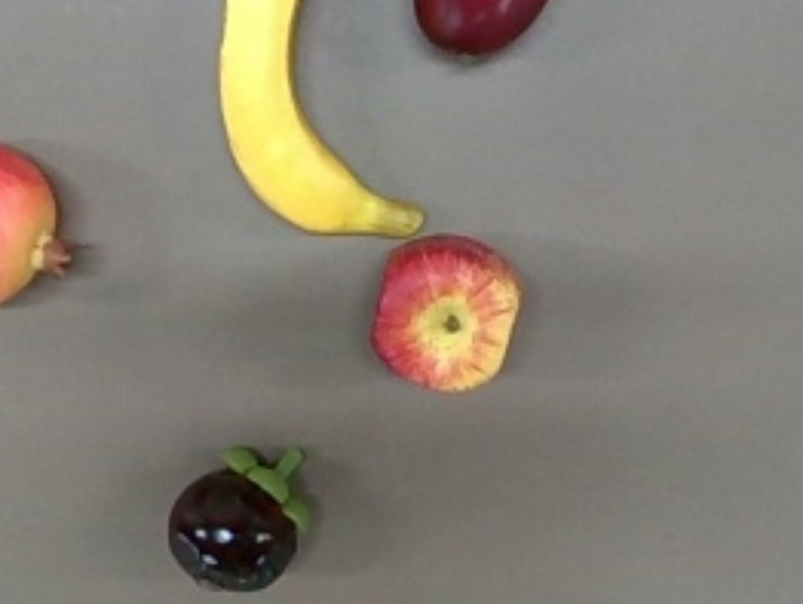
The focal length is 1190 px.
1. If you convert top-origin pixel y to y-up coordinates using y' = height - y, which has the smaller y', the banana or the apple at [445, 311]?
The apple.
2. If the banana is handed over to where the apple sits, which way does it travel in the image, right or left?
Right.
3. From the viewpoint of someone facing the lens, which side is the apple on when compared to the banana, right or left?
Left.
